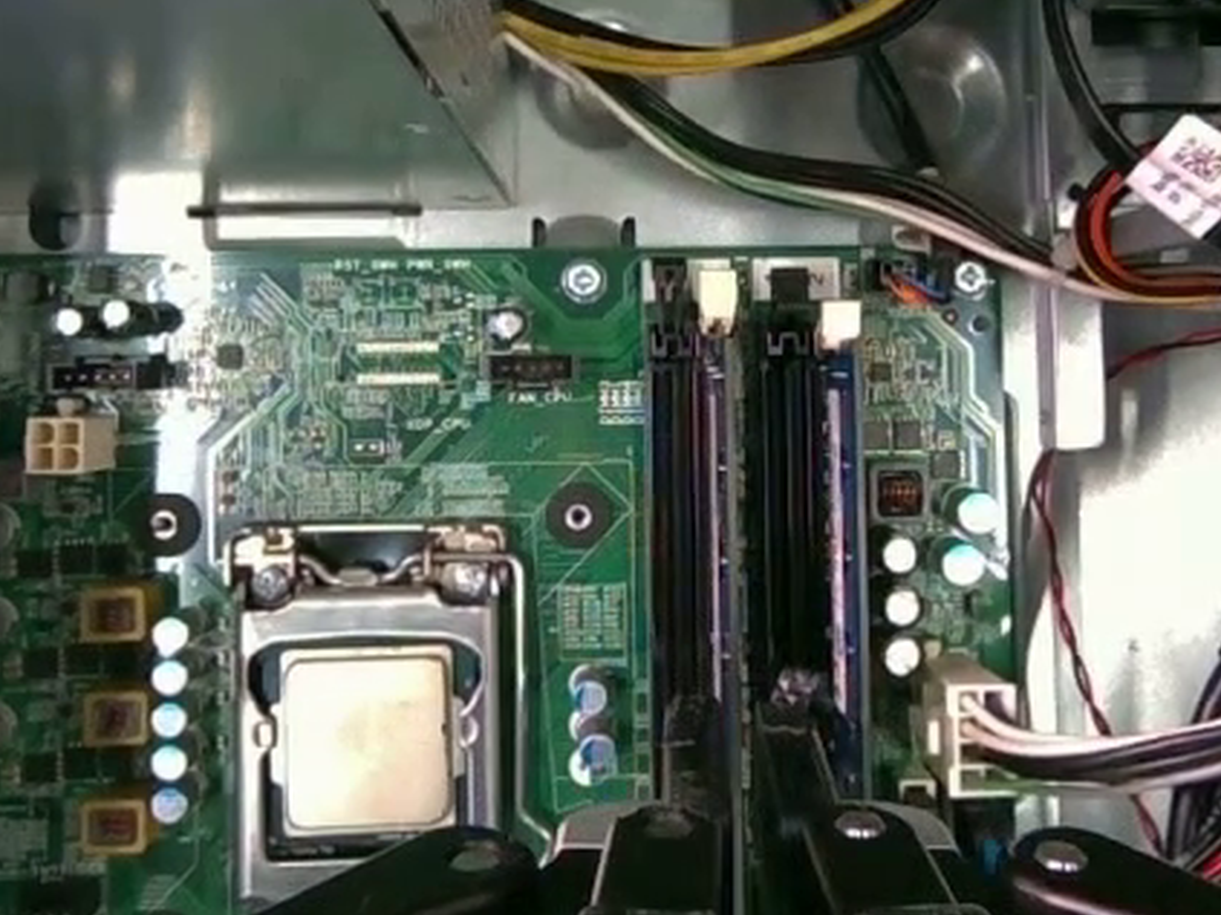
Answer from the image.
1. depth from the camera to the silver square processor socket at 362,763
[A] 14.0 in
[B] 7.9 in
B
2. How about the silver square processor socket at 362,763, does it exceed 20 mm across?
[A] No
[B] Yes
B
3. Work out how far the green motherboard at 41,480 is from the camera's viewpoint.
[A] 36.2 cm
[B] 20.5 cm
B
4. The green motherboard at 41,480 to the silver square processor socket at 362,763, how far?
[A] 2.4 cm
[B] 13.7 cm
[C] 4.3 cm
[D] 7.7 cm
D
